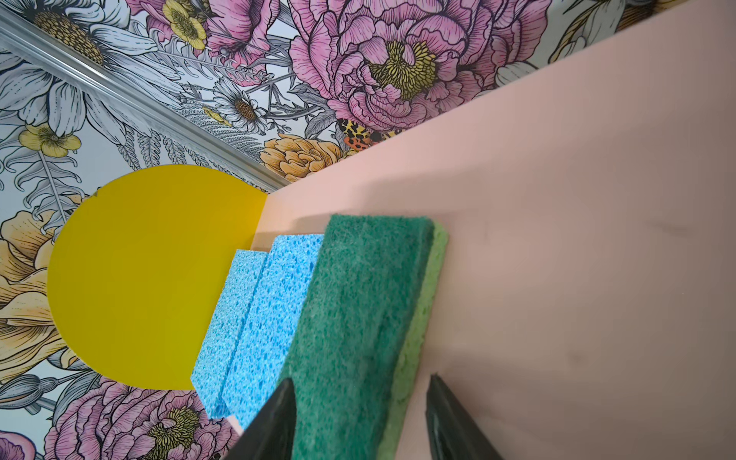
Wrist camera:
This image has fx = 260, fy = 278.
Query: How much distance separates the camera from the dark green sponge located at [358, 310] (cm)? Round it.
Result: 11
Query: So how far is the spot at [170, 276] from the dark green sponge located at [358, 310] (cm)? Round it.
Result: 21
Query: Which is further off, the spot at [553, 373] or the spot at [421, 79]?
Result: spot at [421, 79]
Query: Between the spot at [170, 276] and the spot at [469, 391], which is further from where the shot was taken?
Result: spot at [170, 276]
Query: Give the depth of the spot at [642, 78] relative to the camera. (in cm) Round it.
Result: 8
